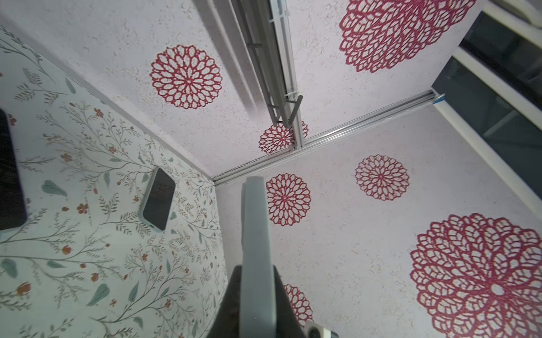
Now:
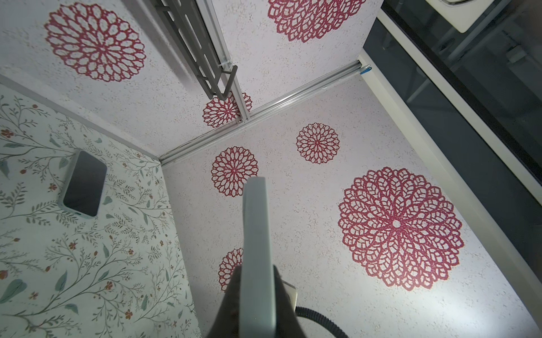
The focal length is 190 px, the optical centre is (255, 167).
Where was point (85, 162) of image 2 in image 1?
[161, 179]
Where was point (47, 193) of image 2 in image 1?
[132, 204]
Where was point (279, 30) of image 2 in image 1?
[348, 62]
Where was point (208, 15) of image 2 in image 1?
[285, 50]
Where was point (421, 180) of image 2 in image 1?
[532, 235]
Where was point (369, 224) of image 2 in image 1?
[455, 283]
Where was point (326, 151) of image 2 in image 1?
[392, 186]
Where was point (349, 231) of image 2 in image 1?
[426, 287]
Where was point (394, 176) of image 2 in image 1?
[488, 226]
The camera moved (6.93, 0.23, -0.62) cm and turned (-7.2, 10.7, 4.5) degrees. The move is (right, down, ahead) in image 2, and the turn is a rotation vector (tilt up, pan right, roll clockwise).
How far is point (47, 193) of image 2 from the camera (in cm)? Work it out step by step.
Same point in image 1: (132, 204)
Lens distortion: small
With the camera's turn undone = (132, 204) rotated by (7.2, -10.7, -4.5) degrees = (81, 196)
Shift in x = 81 − 47 = 34 px
Pixels from centre = 81 − 255 = -174 px
Depth = (focal length × move right − pixels from centre × move ahead) ÷ shift = (190 × 6.93 − (-174) × (-0.62)) ÷ 34 = (1316.7 − 107.88) ÷ 34 = 1208.82 ÷ 34 = 35.6 cm
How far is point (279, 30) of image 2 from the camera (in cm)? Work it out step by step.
Same point in image 1: (348, 62)
Lens distortion: small, but non-square pixels can throw off triangulation
Depth ≈ 54.8 cm
